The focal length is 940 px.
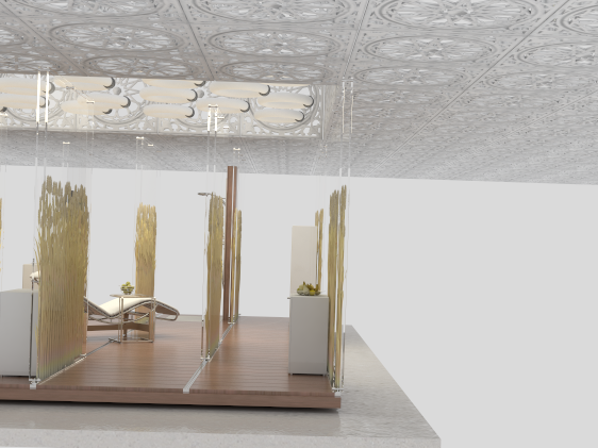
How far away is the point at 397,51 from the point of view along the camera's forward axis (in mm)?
7635

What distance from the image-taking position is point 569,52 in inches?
295

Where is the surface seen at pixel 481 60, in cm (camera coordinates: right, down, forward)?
(152, -136, 785)

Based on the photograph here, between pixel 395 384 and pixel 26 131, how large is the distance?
769 centimetres

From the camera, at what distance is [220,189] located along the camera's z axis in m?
10.4

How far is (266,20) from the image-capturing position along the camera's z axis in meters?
6.73

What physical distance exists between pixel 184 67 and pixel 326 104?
4.97 metres

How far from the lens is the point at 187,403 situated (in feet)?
25.2

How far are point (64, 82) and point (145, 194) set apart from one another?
16.0 feet

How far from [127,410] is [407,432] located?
2.28 m

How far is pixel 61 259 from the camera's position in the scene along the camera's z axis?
8398mm

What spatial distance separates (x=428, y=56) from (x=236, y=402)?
128 inches

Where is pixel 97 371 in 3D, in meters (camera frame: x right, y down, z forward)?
(-1.83, 1.35, 8.58)

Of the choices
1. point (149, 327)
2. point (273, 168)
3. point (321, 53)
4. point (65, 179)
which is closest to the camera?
point (321, 53)

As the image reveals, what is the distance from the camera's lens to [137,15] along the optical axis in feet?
22.0

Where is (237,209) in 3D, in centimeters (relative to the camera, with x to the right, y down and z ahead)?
(-90, -22, 1389)

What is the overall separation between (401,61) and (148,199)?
6318 mm

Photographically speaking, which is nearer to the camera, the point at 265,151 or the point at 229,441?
the point at 229,441

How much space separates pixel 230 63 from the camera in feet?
27.5

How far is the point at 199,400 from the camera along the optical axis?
303 inches

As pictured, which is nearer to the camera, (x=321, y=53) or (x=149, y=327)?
(x=321, y=53)

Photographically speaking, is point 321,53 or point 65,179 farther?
point 65,179

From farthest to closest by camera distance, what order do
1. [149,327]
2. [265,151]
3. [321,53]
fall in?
[265,151] → [149,327] → [321,53]
